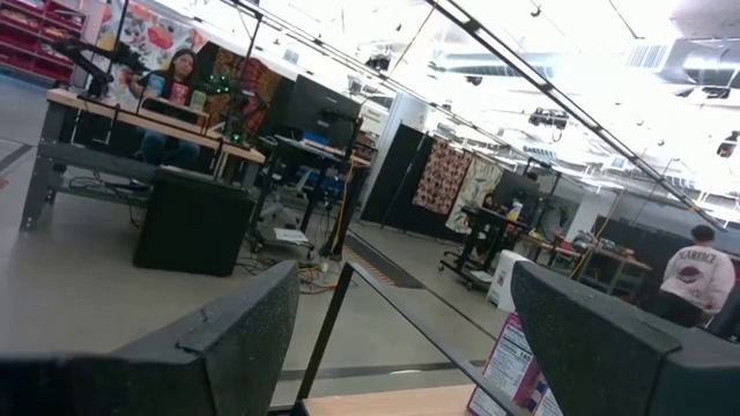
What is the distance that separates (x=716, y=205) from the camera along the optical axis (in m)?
3.963

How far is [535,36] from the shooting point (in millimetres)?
3626

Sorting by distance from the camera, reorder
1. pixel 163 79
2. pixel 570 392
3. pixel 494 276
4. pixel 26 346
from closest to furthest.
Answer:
1. pixel 570 392
2. pixel 26 346
3. pixel 163 79
4. pixel 494 276

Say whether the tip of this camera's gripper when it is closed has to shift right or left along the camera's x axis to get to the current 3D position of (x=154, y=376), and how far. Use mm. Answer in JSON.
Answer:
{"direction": "left", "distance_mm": 38}

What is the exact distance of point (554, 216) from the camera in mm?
4659

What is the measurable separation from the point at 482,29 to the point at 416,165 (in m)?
1.920

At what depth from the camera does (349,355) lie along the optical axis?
6.699 feet

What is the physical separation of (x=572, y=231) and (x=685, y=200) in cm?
116.3

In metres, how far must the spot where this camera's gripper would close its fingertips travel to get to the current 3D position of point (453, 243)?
5.424

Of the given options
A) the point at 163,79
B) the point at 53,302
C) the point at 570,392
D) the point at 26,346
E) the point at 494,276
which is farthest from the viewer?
the point at 494,276

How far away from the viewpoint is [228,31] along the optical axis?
396.3cm

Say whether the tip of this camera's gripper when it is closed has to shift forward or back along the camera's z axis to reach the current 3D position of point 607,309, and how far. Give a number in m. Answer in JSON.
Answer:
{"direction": "back", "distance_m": 0.035}

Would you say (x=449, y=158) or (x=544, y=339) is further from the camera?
(x=449, y=158)

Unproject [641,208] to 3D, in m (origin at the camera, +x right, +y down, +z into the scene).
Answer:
(3.056, -0.044, 4.231)

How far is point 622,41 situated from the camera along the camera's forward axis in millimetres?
3319

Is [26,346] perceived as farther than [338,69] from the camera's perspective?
No

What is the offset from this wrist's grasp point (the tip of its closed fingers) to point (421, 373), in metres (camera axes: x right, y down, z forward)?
(0.260, 0.889, 1.987)

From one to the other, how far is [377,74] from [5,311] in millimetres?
4136

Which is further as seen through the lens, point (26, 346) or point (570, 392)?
point (26, 346)

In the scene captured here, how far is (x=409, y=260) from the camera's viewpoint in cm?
418.4

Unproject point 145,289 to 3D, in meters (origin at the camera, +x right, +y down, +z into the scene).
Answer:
(-1.270, 0.429, 2.067)

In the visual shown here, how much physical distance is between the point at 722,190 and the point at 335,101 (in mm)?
4242

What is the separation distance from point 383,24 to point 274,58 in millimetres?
1371

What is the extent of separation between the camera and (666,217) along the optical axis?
4.115 meters

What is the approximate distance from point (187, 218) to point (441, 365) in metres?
1.763

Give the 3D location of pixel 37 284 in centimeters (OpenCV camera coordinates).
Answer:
(-162.4, 35.1, 179.1)

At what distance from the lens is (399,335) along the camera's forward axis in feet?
8.028
